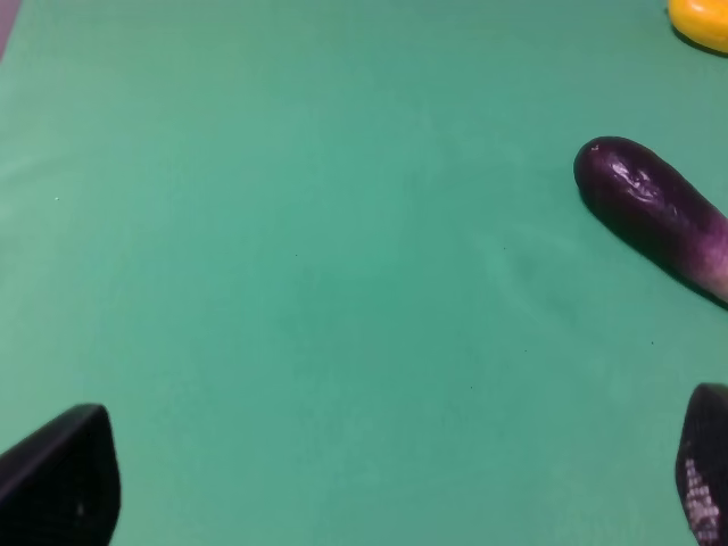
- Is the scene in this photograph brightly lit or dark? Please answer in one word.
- Bright
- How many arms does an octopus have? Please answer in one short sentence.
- An octopus has eight arms.
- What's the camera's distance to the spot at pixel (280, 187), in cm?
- Maybe 44.4 centimetres.
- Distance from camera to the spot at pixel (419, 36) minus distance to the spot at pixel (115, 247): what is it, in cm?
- The spot at pixel (419, 36) is farther by 9.5 centimetres.
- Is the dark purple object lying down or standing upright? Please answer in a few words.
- Lying down on its side
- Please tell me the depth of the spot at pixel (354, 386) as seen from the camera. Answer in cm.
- 37.1 centimetres.
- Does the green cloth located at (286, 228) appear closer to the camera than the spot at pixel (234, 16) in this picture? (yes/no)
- yes
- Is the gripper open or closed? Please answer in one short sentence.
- The gripper is open.
